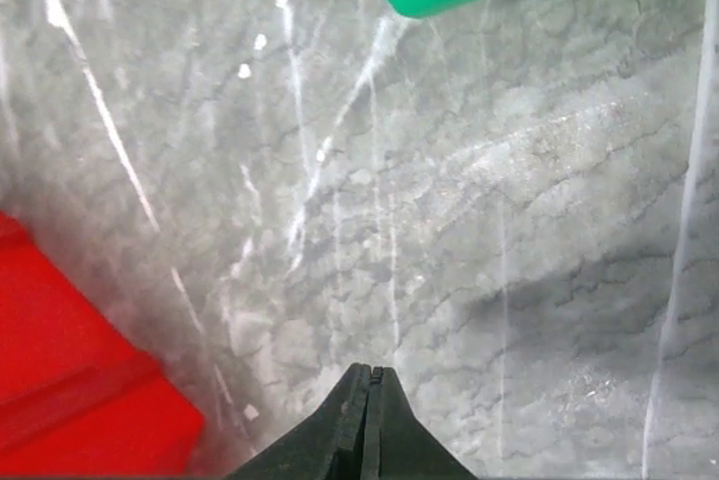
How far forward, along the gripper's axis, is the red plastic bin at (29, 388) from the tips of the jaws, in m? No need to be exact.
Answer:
0.03 m
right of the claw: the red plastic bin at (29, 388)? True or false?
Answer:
False
